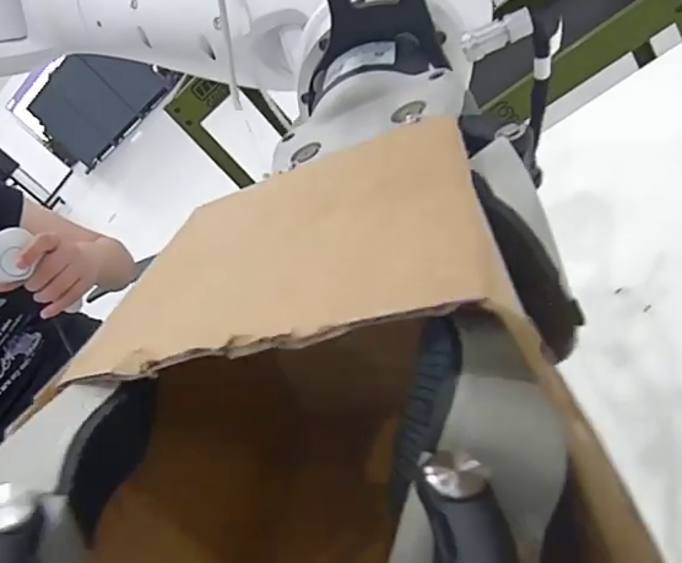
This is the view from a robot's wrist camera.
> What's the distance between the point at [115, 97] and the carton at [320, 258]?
4656mm
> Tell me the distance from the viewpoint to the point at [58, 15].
376mm
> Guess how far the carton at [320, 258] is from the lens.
106mm
